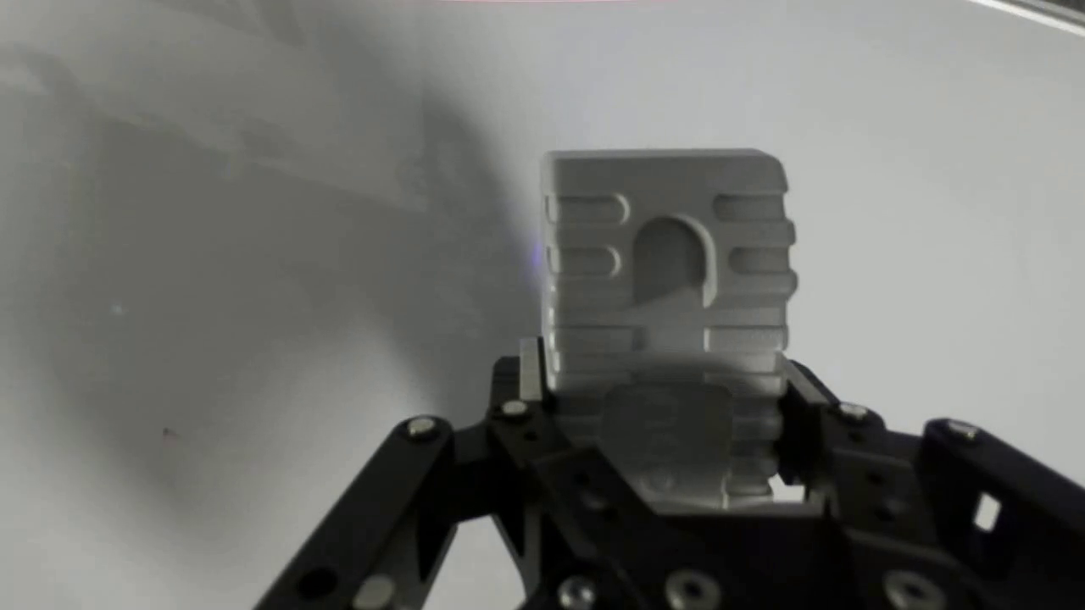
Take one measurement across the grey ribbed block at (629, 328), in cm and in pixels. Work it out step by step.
Physical span ≈ 5.3 cm
Edge pixels: (543, 328), (786, 329)
Apparent span = √((786 - 543)² + (329 - 328)²) = 243 px
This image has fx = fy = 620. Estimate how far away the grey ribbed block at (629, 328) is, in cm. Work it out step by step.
Distance from the camera = focal length · physical span / apparent span = 620 · 5.3 / 243 = 13.5 cm
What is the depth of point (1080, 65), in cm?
46.5
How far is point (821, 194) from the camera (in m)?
0.396
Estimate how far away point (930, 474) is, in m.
0.119
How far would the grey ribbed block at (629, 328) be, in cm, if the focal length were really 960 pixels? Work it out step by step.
Distance from the camera = focal length · physical span / apparent span = 960 · 5.3 / 243 = 20.9 cm
